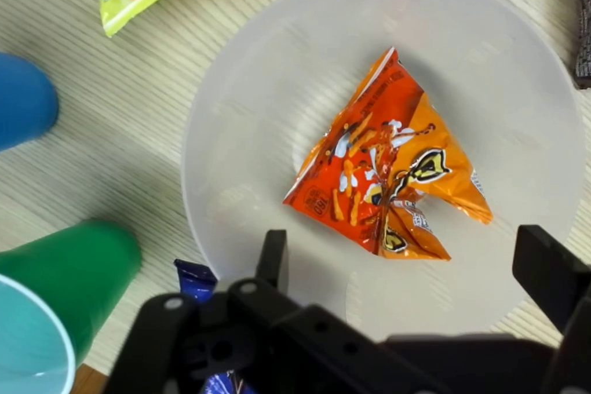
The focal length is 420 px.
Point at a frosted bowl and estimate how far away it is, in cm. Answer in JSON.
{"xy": [237, 126], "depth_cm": 24.3}
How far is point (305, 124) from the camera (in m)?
0.289
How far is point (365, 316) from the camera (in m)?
0.278
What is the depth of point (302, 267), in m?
0.294
